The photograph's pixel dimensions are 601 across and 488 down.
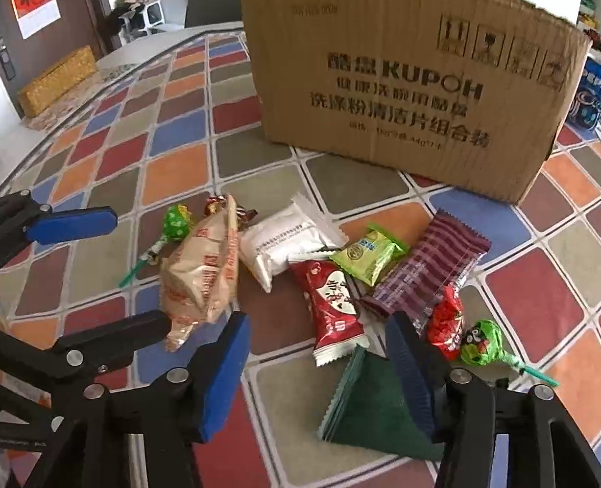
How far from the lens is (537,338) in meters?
0.137

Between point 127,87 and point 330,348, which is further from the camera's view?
point 127,87

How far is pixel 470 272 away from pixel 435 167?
84 millimetres

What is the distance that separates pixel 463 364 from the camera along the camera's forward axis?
136 mm

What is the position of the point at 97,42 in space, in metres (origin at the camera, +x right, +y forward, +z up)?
(-1.569, 1.504, 1.486)

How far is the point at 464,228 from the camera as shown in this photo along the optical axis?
0.183m

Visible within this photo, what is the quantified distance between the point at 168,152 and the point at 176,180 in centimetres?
5.4

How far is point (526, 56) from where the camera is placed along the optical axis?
0.106 metres

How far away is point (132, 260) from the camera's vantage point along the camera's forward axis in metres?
0.206

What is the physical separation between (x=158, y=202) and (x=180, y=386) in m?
0.203

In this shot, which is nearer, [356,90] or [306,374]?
[306,374]

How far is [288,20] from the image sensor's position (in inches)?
6.20

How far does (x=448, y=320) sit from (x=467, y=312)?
0.103ft

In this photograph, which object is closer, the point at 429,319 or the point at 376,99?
the point at 429,319

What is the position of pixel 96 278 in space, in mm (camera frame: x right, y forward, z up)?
(-163, 200, -28)

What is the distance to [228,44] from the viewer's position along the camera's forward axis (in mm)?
513

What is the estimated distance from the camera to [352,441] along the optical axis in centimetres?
11.8
